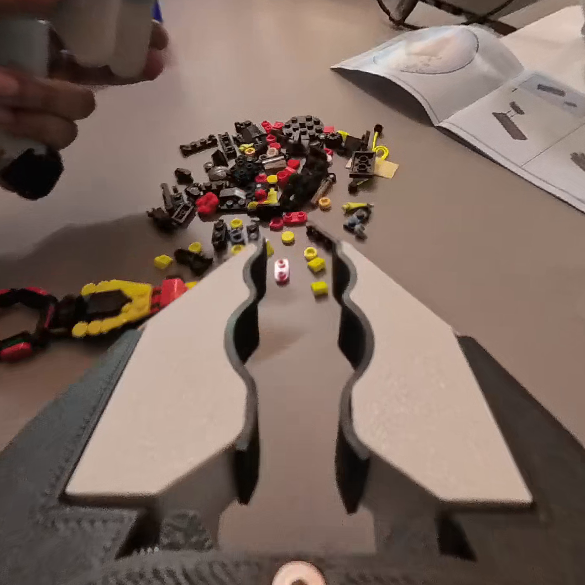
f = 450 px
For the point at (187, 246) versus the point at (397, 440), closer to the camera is the point at (397, 440).
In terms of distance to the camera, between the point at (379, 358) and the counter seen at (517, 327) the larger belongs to the counter seen at (517, 327).
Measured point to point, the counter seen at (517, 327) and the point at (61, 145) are 26.3 centimeters apart.
